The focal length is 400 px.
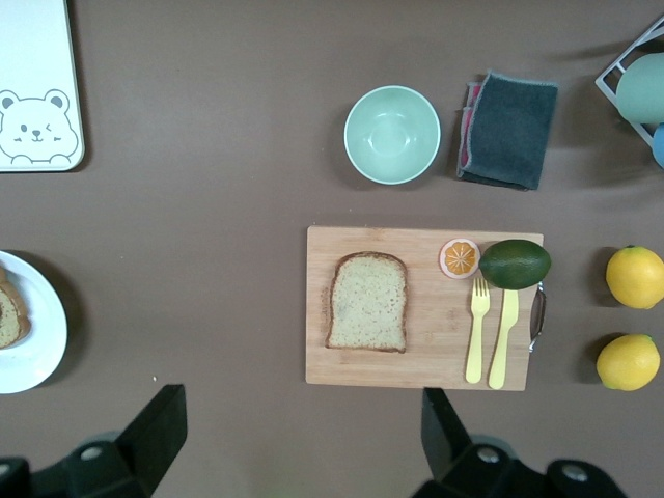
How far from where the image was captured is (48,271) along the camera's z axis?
23.98 inches

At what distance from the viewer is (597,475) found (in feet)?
0.31

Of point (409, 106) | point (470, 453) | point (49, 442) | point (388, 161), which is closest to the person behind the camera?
point (470, 453)

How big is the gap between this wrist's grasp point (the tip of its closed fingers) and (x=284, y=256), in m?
0.43

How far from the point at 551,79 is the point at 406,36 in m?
0.20

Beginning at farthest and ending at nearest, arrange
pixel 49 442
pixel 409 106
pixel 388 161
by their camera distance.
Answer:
pixel 49 442, pixel 388 161, pixel 409 106

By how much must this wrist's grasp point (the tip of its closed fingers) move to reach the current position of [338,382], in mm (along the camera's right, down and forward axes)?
(17, 140, 446)

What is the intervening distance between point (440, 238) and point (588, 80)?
28.8 centimetres

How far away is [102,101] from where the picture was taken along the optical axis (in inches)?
22.21

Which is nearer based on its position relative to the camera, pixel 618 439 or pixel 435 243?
pixel 435 243

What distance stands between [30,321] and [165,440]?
61.6cm

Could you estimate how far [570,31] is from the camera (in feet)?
1.73

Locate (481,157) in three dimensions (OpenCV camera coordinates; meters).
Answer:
(0.193, -0.123, 0.525)

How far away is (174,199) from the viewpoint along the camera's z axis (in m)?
0.58

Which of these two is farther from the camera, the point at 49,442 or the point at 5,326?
the point at 49,442

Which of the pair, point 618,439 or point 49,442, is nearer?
point 618,439

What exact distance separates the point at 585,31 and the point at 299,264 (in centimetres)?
49.7

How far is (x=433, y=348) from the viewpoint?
0.59 m

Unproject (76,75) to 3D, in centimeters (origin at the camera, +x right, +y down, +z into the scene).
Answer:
(-36.4, -24.7, 55.9)

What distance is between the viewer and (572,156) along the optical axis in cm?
55.1

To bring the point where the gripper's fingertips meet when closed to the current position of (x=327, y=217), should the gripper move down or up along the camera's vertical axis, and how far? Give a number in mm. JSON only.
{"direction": "up", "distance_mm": 108}

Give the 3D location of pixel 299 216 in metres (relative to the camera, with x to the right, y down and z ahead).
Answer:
(-0.051, -0.050, 0.580)

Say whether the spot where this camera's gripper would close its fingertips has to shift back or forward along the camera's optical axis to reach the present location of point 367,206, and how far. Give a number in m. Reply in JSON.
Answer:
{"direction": "forward", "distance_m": 0.410}

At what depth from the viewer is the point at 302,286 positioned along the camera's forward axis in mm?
597

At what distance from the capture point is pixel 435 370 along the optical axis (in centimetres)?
60.0

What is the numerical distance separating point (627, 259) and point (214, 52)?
62.6 cm

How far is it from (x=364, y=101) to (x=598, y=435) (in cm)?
61.3
